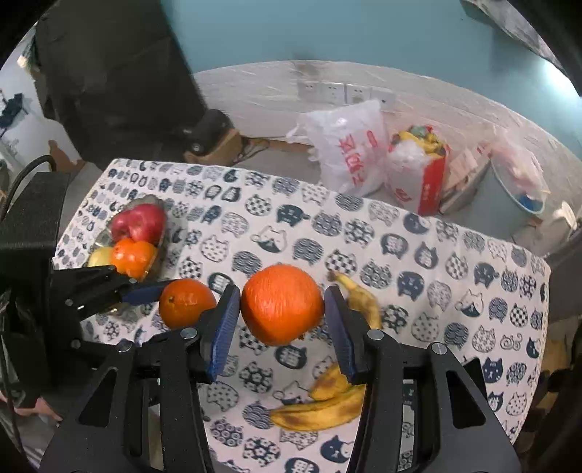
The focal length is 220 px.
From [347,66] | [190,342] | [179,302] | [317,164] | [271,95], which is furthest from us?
[317,164]

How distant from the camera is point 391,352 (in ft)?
0.21

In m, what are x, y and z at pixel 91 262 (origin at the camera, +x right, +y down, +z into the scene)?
(-0.354, 0.049, 0.305)

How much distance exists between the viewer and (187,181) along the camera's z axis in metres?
0.41

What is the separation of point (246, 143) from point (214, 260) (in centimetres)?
87.4

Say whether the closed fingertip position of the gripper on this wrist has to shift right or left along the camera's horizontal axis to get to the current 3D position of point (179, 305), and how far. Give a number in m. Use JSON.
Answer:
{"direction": "left", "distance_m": 0.075}

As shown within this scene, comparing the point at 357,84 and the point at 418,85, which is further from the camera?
the point at 357,84

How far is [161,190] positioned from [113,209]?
0.621ft

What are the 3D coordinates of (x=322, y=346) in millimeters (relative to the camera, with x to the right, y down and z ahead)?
(49, 131, 240)

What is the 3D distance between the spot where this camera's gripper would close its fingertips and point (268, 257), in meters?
0.17

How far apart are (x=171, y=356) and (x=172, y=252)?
30.8cm

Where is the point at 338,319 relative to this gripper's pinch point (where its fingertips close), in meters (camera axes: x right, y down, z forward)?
(0.024, 0.000, -0.038)

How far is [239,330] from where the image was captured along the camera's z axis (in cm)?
26.2

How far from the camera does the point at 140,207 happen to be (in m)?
0.32

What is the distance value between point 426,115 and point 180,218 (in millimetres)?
749

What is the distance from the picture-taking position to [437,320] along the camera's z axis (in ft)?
0.71

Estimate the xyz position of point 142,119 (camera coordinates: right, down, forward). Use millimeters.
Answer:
(-543, -454, 672)

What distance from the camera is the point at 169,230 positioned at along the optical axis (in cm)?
37.6

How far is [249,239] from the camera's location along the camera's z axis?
12.39 inches

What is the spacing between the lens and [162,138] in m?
0.80

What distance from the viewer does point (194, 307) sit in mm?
150

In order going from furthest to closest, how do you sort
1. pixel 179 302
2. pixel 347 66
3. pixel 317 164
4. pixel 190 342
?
1. pixel 317 164
2. pixel 347 66
3. pixel 179 302
4. pixel 190 342

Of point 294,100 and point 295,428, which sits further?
point 294,100

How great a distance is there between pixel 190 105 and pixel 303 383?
1078 millimetres

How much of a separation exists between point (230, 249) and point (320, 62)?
0.66m

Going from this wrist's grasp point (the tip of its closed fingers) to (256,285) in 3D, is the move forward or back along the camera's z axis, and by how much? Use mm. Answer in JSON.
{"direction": "back", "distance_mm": 18}

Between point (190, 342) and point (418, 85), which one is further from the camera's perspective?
point (418, 85)
